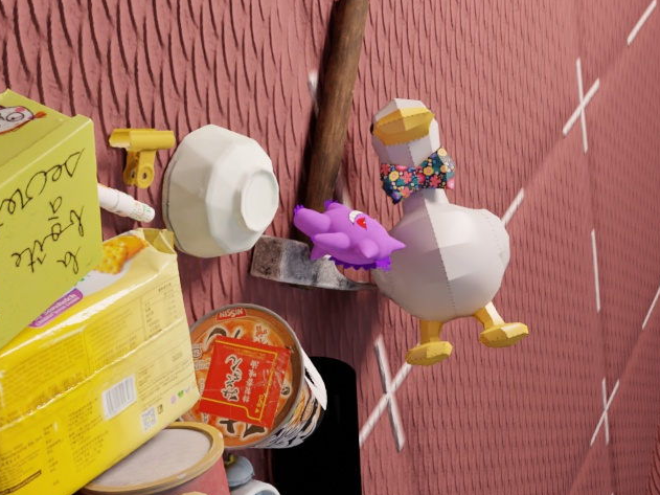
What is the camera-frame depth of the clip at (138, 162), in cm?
75.6
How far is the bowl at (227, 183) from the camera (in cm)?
82.3
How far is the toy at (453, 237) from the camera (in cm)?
98.2
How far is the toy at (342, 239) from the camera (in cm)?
89.0
